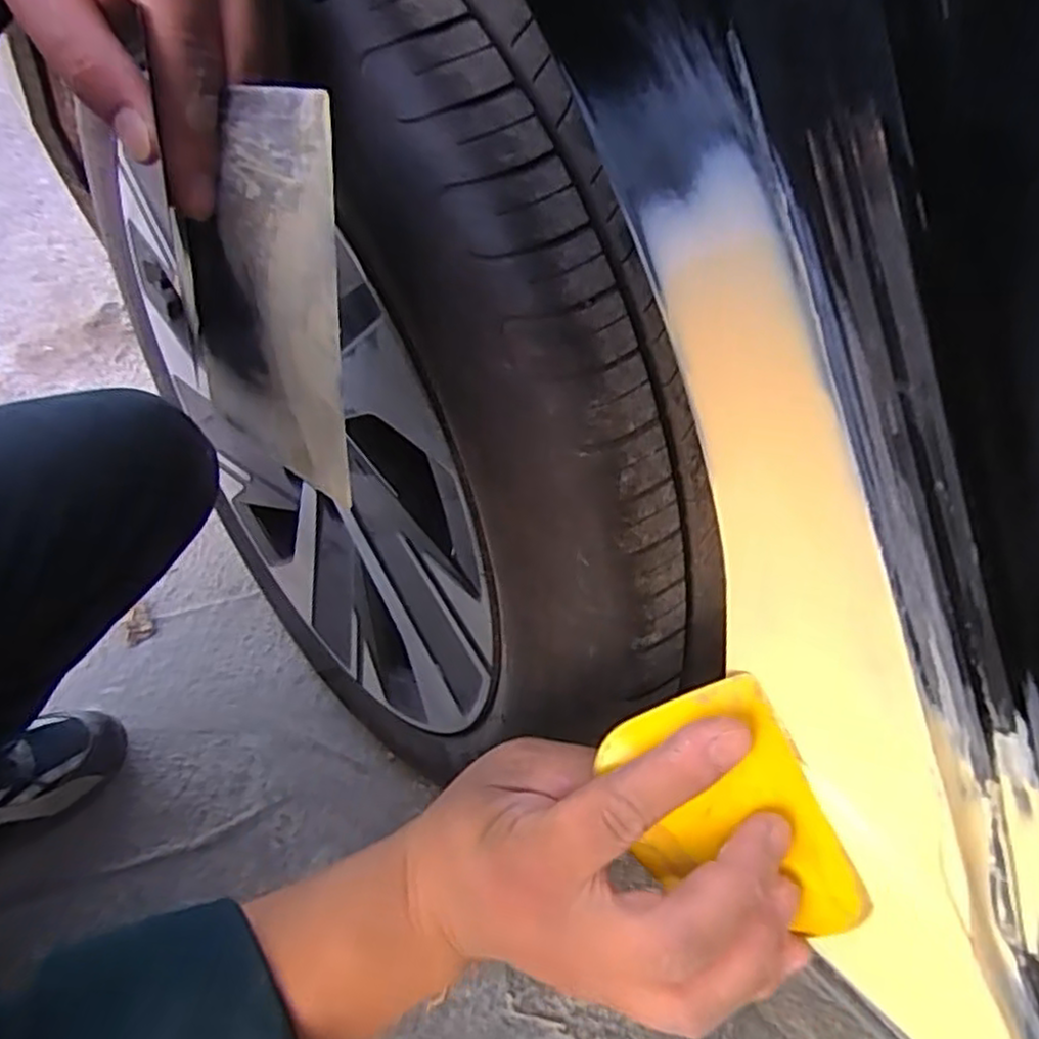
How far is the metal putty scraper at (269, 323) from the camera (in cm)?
27.5
